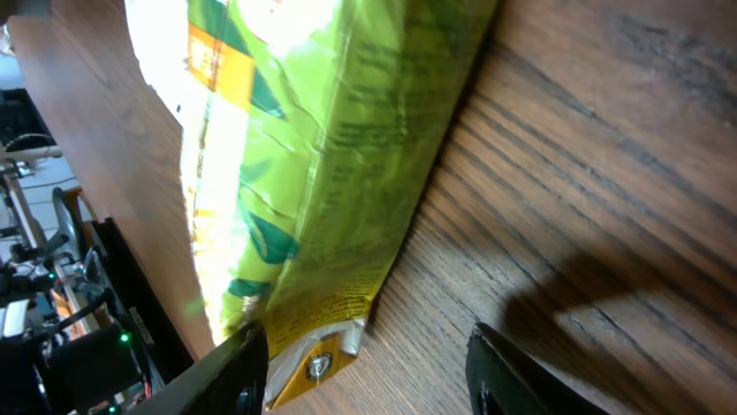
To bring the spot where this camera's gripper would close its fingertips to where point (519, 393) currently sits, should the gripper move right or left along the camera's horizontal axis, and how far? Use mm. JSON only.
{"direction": "right", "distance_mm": 27}

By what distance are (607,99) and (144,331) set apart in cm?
39.2

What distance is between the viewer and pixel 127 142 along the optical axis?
11.52 inches

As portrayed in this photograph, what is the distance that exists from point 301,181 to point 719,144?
7.1 centimetres

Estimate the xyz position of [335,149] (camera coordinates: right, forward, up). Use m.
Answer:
(-0.006, 0.072, 0.011)

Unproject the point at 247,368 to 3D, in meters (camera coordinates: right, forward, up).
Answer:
(-0.026, 0.082, -0.036)

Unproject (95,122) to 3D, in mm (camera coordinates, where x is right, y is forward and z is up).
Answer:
(-256, 350, 78)

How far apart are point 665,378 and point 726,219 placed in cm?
3.5

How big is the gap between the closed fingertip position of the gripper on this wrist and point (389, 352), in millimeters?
44

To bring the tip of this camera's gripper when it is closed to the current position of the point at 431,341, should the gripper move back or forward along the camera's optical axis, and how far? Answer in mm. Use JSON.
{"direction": "forward", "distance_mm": 23}

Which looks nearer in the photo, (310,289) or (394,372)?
(310,289)

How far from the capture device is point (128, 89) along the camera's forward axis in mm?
254

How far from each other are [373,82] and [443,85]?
0.018 metres

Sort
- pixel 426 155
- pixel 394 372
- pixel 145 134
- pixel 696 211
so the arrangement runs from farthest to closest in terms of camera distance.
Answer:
pixel 145 134
pixel 394 372
pixel 426 155
pixel 696 211

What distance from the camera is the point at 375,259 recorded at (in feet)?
0.356

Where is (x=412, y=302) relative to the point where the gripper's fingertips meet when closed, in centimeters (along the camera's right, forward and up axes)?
(1.5, 2.4, 0.4)

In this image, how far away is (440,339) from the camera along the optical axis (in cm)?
11.5

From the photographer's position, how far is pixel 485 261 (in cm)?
9.6

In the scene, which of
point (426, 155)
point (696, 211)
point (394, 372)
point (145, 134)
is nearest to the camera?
point (696, 211)

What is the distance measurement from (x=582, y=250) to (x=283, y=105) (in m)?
0.068

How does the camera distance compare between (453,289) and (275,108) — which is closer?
(275,108)

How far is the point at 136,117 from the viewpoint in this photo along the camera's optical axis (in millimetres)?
259

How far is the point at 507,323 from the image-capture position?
9.7 cm

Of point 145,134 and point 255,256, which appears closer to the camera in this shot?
point 255,256

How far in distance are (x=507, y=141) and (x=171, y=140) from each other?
0.676 feet

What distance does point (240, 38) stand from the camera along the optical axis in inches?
2.68

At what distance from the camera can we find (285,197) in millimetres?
76
